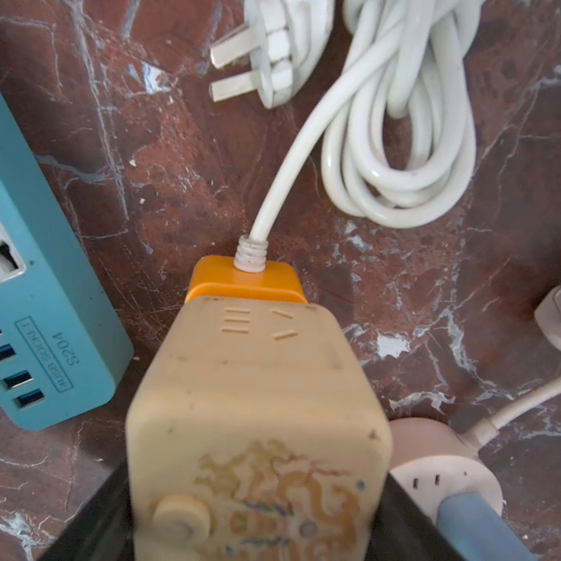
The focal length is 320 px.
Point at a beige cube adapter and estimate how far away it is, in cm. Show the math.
Pixel: (258, 435)
Opposite edges: (126, 428), (388, 428)
Span in the image = 388 − 126 = 262 px
Actual span ≈ 5.1 cm
Distance from the camera = focal length × actual span / span in the image = 320 × 5.1 / 262 = 6.2 cm
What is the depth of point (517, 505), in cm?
23.2
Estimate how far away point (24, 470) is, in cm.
18.3
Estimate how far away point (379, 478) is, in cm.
6.4
